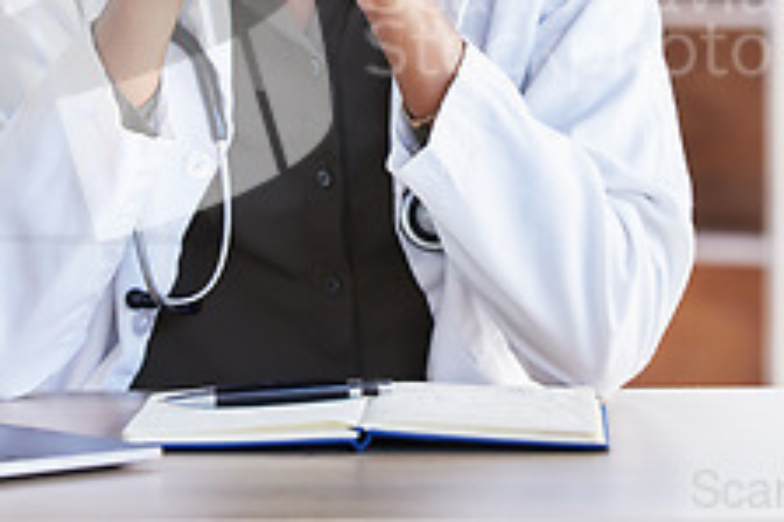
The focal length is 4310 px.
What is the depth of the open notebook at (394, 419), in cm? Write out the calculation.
Edges: (130, 416), (608, 416)
Physical size parallel to the image plane ≈ 26.1 cm
Size in pixels = 608 − 130 = 478 px
Distance from the camera = focal length × physical size / size in pixels = 4310 × 26.1 / 478 = 235.3 cm
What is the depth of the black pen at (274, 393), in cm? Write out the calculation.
Edges: (164, 400), (383, 388)
Physical size parallel to the image plane ≈ 12.3 cm
Size in pixels = √((383 − 164)² + (400 − 388)²) = 219 px
Distance from the camera = focal length × physical size / size in pixels = 4310 × 12.3 / 219 = 242.1 cm
